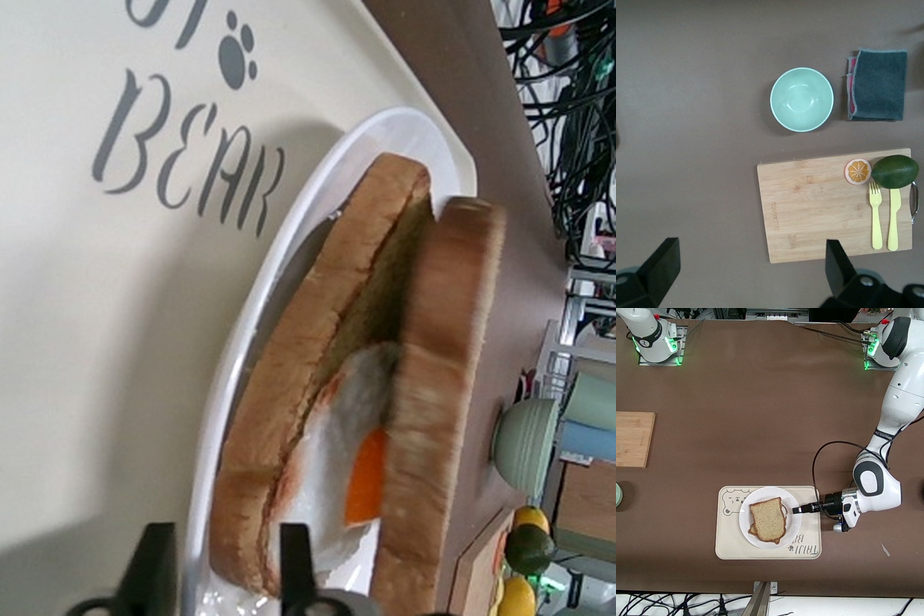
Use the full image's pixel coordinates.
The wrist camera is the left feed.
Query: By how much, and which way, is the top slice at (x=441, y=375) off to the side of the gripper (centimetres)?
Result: 5.4 right
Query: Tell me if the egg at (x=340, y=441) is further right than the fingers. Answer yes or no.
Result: yes
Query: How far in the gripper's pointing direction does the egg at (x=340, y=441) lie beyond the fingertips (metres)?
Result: 0.036
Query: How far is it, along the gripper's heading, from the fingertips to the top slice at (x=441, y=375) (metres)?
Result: 0.007
